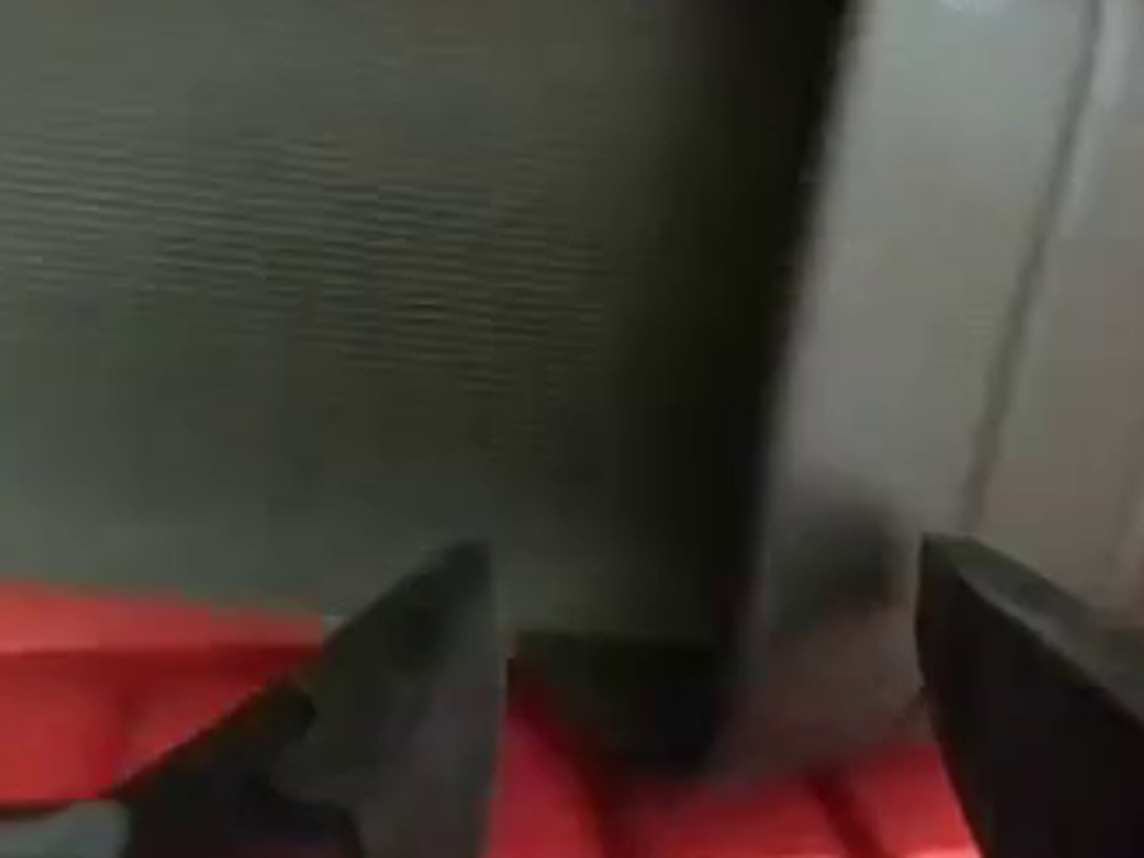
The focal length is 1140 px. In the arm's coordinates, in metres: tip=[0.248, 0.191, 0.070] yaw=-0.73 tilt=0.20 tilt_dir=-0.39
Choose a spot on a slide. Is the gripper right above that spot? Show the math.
Slide: pixel (530, 260)
Going straight down, the gripper lands at: (639, 452)
Error right in the picture ≈ -0.014 m
Error up in the picture ≈ 0.024 m
Picture right, in the arm's axes = (cos(yaw), sin(yaw)) = (cos(-0.73), sin(-0.73)) = (0.745, -0.667)
Picture up, in the arm's axes = (-sin(yaw), cos(yaw)) = (0.667, 0.745)
Move = error right * picture right + error up * picture up = -0.014 * (0.745, -0.667) + 0.024 * (0.667, 0.745) = (0.006, 0.027) m
New position = tip + move = (0.248, 0.191) + (0.006, 0.027) = (0.254, 0.218) m
Length of the move = sqrt(0.006^2 + 0.027^2) = 0.028 m
Lined up (within 0.02 m)? 0.028 >= 0.02, so no
